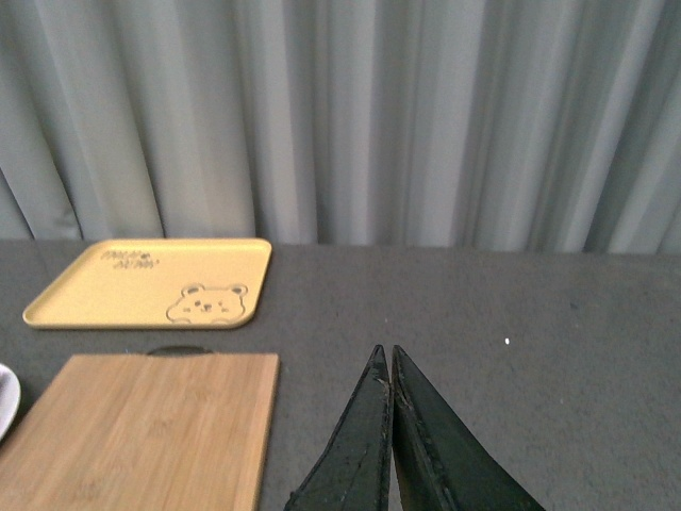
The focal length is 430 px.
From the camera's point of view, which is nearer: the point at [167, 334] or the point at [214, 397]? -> Comparing the point at [167, 334] with the point at [214, 397], the nearer to the camera is the point at [214, 397].
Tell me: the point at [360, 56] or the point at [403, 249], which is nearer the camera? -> Between the point at [360, 56] and the point at [403, 249], the one that comes first in depth is the point at [360, 56].
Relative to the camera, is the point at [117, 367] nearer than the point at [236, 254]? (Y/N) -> Y
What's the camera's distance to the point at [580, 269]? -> Seen from the camera, the point at [580, 269] lies at a depth of 66.4 centimetres.
